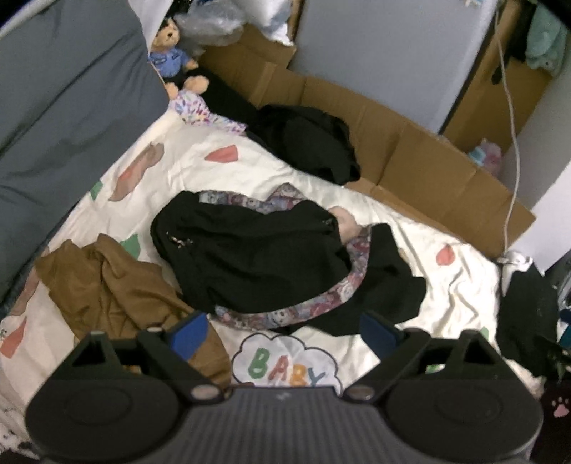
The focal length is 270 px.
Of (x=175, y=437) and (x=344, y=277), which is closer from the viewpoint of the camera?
(x=175, y=437)

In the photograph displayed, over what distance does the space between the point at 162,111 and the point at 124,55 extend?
0.18 metres

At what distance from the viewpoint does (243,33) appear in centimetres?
50.5

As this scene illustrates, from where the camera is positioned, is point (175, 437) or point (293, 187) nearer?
point (175, 437)

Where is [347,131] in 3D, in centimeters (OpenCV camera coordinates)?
(16.6, -30.8, 61.0)

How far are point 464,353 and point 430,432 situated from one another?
1.55 inches

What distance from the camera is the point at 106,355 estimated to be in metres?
0.06

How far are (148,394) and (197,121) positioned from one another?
28.43 inches

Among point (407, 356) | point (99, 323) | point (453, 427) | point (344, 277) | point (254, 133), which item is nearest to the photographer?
point (453, 427)

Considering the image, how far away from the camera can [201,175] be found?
1.665 ft

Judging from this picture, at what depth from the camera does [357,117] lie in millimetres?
591

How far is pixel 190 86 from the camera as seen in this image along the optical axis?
0.60 m

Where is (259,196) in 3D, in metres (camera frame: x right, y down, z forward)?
(-0.048, -0.117, 0.548)

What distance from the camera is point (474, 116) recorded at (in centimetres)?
61.2

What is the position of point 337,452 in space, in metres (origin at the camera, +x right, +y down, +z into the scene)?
(0.010, 0.036, 0.036)

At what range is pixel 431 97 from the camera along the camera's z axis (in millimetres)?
487

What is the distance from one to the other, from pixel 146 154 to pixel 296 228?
14.54 inches

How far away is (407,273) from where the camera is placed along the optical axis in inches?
18.90

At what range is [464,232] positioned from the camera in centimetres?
61.0

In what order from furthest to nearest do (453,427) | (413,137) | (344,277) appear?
(413,137), (344,277), (453,427)

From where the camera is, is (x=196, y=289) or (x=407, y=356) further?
(x=196, y=289)

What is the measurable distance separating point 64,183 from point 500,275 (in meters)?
1.08

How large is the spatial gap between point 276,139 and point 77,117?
45.9 cm
